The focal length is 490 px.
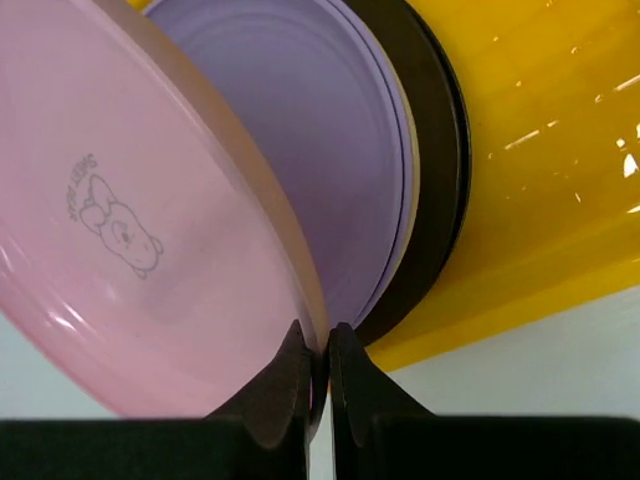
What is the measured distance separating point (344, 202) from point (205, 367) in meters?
0.09

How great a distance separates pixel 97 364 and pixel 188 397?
0.05 m

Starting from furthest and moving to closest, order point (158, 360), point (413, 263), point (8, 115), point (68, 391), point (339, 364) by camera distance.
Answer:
point (68, 391), point (413, 263), point (158, 360), point (8, 115), point (339, 364)

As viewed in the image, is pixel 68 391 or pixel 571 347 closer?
pixel 571 347

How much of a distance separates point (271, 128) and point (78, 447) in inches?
8.65

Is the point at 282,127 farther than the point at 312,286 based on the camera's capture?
Yes

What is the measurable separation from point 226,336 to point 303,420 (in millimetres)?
108

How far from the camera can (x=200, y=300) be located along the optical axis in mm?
177

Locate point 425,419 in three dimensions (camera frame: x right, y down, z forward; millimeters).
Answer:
(7, 12, 33)

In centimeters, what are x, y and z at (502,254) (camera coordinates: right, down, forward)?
(9.7, 0.8, 25.7)

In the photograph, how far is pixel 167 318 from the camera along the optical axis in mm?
196

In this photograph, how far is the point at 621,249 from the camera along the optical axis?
199 millimetres

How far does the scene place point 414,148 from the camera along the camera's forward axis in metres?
0.20

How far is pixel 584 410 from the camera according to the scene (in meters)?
0.25

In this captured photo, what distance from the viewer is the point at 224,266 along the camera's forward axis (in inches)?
6.24

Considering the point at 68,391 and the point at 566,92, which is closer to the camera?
the point at 566,92

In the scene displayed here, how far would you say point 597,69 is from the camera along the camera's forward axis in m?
0.23

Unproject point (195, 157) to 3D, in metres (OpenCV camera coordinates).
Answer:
(-0.034, -0.022, 0.134)

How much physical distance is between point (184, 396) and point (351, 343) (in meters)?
0.12

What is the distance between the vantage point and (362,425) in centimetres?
7.1

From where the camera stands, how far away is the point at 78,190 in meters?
0.18

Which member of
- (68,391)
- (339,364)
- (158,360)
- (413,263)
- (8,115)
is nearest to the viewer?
(339,364)

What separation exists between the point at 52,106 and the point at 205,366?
108 millimetres
